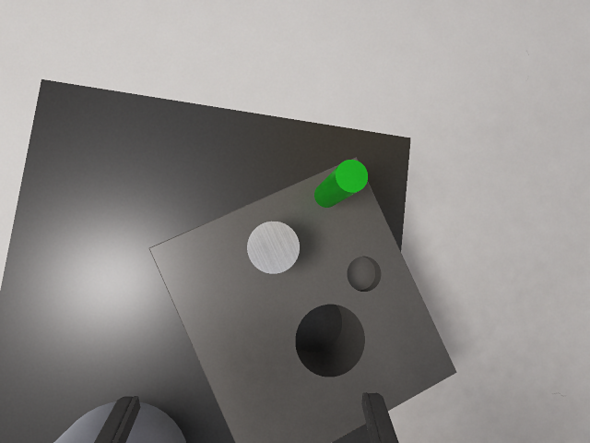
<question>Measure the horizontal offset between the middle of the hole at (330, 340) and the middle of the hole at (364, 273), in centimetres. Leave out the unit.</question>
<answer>4</answer>
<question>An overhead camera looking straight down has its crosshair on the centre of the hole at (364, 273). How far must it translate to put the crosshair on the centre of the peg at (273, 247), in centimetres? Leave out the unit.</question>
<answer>5</answer>
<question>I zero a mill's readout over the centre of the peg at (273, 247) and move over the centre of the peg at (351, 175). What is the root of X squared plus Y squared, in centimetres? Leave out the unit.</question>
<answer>4</answer>
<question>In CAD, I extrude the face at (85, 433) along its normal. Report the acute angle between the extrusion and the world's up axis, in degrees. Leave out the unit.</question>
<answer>90</answer>
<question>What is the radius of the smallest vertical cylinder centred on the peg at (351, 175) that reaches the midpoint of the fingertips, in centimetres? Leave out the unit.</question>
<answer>9</answer>
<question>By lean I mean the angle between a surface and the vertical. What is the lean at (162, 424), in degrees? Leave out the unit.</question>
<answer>0</answer>
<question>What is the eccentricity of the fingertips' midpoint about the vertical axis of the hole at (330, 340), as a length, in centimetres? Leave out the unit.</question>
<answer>4</answer>
